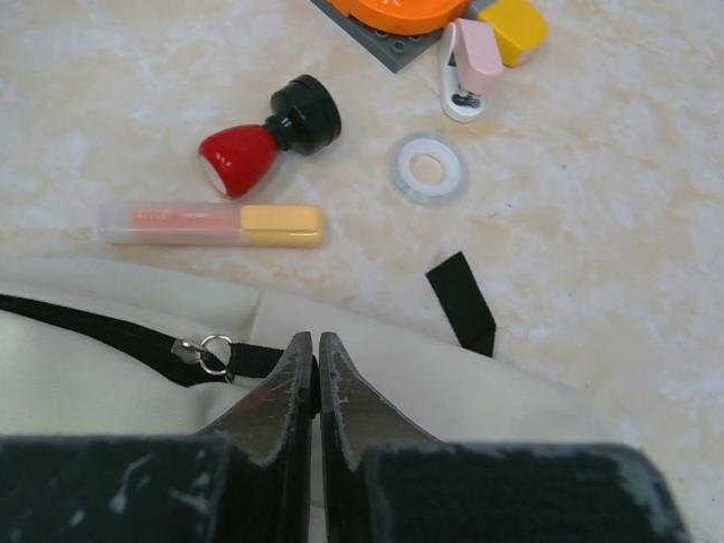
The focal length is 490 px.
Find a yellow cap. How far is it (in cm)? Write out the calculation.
Pixel: (276, 225)
Edges: (241, 224), (323, 227)
Span in the image = √((323 - 241)² + (227 - 224)²) = 82 px
Real span ≈ 4.4 cm
Depth = focal length × real span / span in the image = 490 × 4.4 / 82 = 26.3 cm
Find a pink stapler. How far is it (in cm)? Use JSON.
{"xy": [470, 61], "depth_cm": 29.3}
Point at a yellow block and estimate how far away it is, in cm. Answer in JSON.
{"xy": [519, 25], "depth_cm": 33.6}
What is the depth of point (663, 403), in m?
0.280
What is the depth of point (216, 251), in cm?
26.9
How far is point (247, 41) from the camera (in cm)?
32.1
